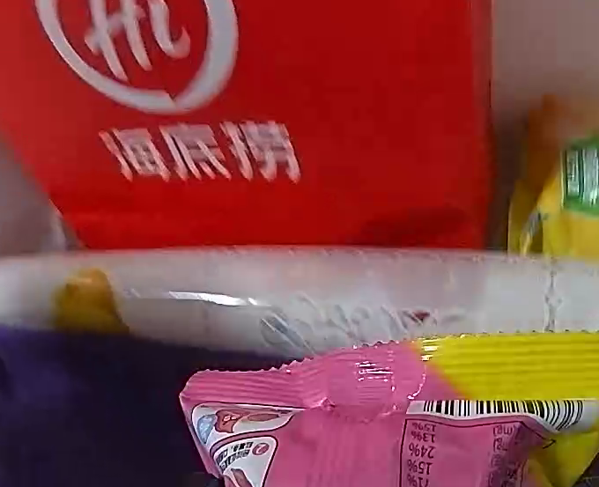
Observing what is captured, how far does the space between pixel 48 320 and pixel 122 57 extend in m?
0.128

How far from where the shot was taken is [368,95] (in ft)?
0.575

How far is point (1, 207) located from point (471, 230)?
266mm

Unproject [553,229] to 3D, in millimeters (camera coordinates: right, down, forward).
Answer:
(105, -8, 209)

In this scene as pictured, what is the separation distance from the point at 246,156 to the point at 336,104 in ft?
0.151

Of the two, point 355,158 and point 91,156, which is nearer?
point 355,158

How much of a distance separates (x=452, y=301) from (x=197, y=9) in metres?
0.130

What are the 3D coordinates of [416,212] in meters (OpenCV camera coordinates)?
(0.045, -0.012, 0.208)

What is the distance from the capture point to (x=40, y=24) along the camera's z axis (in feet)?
0.611

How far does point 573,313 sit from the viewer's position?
158 mm

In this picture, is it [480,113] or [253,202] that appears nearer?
[480,113]

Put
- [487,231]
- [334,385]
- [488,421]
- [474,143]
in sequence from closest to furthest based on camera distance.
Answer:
[488,421], [334,385], [474,143], [487,231]

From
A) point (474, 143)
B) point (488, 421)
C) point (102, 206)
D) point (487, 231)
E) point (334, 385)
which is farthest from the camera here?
point (102, 206)

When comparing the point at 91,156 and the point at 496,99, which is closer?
the point at 91,156

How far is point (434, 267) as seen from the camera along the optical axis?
0.594 feet

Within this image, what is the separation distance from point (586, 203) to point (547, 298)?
0.229 feet

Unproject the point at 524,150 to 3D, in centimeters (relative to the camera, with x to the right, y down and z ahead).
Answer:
(10.8, -4.9, 24.9)

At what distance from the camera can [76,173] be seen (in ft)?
0.845

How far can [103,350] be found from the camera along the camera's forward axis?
23.3 cm

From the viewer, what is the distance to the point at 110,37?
18.4 centimetres

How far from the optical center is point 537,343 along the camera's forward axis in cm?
10.4

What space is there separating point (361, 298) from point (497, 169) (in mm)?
131

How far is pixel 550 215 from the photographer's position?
0.210m
